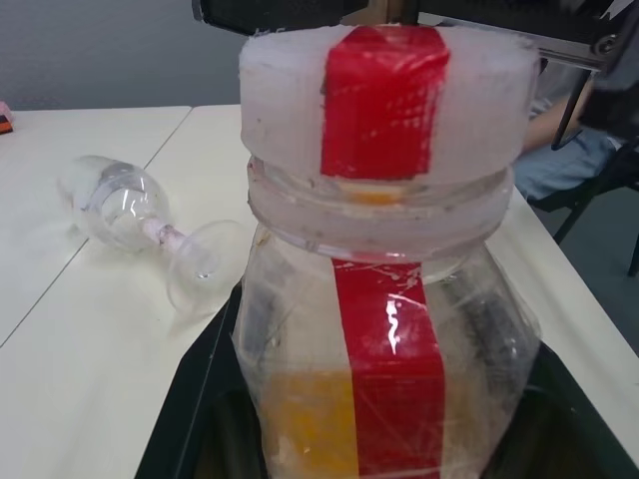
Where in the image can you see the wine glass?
(151,225)

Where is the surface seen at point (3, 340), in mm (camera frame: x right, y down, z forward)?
(-216, 67, 263)

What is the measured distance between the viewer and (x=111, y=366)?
0.24m

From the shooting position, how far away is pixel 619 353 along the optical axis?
0.24 m

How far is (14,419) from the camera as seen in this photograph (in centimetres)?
21.8

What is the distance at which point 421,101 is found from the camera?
0.200 feet

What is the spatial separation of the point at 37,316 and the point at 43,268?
0.185ft

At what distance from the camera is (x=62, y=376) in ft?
0.78

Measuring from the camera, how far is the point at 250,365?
64mm

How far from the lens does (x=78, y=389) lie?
231 mm

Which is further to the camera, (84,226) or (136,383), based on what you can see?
(84,226)

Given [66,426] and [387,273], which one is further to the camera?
[66,426]

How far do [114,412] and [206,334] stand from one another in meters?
0.19

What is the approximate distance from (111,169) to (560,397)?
0.32 m

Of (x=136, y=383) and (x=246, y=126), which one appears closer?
(x=246, y=126)

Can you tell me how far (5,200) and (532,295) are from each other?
0.51 metres

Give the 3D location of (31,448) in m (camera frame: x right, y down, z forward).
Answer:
(-0.153, 0.109, 0.205)

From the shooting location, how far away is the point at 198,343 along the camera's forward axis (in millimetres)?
69
